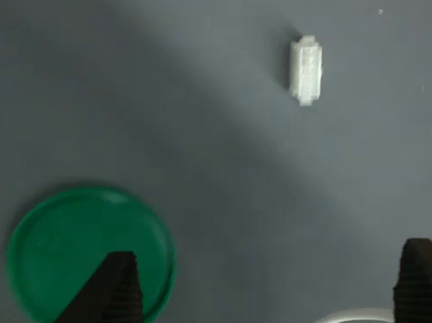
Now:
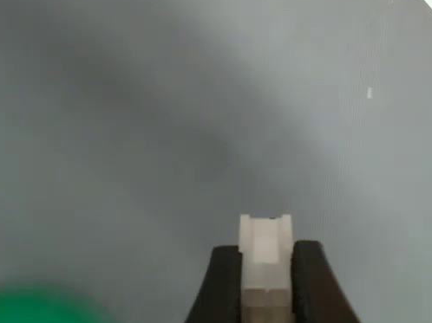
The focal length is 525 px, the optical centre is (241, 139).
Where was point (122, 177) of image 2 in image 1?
[177, 96]
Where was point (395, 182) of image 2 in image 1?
[401, 100]
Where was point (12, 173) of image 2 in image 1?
[87, 93]
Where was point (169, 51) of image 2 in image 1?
out of view
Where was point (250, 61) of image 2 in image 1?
out of view
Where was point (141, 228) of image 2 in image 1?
[191, 141]
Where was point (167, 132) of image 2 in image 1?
[214, 57]
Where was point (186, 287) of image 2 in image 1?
[227, 192]
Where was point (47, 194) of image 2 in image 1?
[114, 111]
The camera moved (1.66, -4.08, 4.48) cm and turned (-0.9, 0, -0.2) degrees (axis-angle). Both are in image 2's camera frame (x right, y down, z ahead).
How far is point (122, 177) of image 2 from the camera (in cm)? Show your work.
Same point in image 1: (177, 96)
Lens distortion: small
With the camera's turn undone = (177, 96) rotated by (0.9, 0, 0.2) degrees = (177, 87)
Parallax in y = 87 - 177 = -90 px
Pixels from centre = 87 - 139 = -52 px
Depth = (focal length · move down - pixels from centre · move ahead) / parallax = (525 · (-4.08) - (-52) · 4.48) / (-90) = (-2142 - (-232.96)) / (-90) = -1909.04 / (-90) = 21.2 cm
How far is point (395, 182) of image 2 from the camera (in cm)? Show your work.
Same point in image 1: (401, 100)
Lens distortion: small
With the camera's turn undone = (401, 100) rotated by (0.9, 0, 0.2) degrees = (401, 92)
Parallax in y = 92 - 182 = -90 px
Pixels from centre = 92 - 139 = -47 px
Depth = (focal length · move down - pixels from centre · move ahead) / parallax = (525 · (-4.08) - (-47) · 4.48) / (-90) = (-2142 - (-210.56)) / (-90) = -1931.44 / (-90) = 21.5 cm
